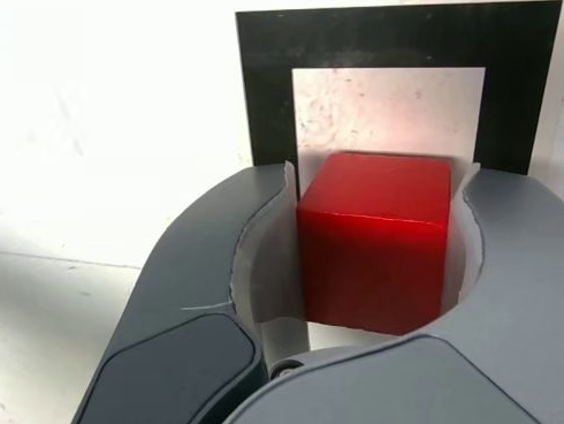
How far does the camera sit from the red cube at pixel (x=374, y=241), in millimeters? Looking through the camera, the red cube at pixel (x=374, y=241) is about 122 millimeters away.
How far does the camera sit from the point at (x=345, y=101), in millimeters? Looking through the camera, the point at (x=345, y=101) is about 152 millimeters away.
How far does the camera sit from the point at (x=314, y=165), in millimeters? Looking through the camera, the point at (x=314, y=165) is about 167 millimeters away.
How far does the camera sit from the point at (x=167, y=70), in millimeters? Looking through the camera, the point at (x=167, y=70) is about 164 millimeters away.
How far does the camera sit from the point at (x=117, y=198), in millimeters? Looking through the camera, the point at (x=117, y=198) is about 200 millimeters away.
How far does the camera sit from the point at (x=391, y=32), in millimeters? Looking through the camera, the point at (x=391, y=32) is about 138 millimeters away.
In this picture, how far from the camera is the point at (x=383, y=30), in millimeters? The point at (x=383, y=30) appears at a camera distance of 138 millimeters.
